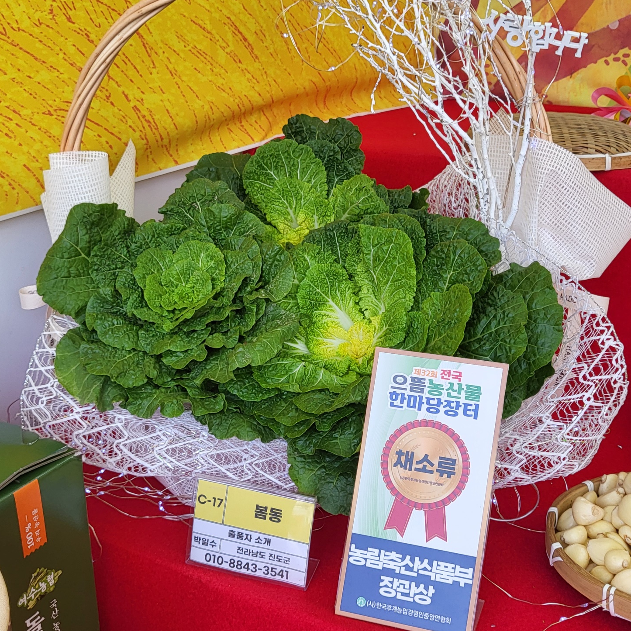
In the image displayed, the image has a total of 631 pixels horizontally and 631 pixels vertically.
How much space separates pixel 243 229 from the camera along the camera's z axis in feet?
2.98

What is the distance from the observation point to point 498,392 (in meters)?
0.73

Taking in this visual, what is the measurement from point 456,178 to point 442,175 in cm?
4

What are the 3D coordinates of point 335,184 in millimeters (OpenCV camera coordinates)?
(32, -214, 1066)

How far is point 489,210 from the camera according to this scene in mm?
958

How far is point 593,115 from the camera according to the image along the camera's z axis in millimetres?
1511

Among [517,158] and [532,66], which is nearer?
[532,66]

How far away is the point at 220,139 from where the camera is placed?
62.2 inches

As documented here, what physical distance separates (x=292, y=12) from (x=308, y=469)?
136 centimetres

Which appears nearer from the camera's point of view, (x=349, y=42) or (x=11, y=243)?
(x=11, y=243)

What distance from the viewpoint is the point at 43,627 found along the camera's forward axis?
0.79m

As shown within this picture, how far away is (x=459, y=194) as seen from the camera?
3.77 ft

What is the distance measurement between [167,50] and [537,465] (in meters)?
1.10

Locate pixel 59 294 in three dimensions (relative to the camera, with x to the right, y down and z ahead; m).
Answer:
(-0.34, -0.03, 0.87)

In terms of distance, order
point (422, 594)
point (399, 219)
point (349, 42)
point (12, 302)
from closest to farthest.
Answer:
point (422, 594)
point (399, 219)
point (12, 302)
point (349, 42)

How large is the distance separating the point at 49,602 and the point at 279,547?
29cm

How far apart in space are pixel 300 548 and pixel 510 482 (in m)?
0.30

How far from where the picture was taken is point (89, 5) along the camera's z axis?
121cm

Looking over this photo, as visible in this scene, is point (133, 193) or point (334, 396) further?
point (133, 193)

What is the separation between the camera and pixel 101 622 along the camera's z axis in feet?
3.18

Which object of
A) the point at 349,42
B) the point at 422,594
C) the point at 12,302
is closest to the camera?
the point at 422,594

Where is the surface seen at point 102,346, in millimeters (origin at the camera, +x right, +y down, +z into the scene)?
(-282, 42, 861)

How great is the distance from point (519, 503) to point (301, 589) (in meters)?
0.40
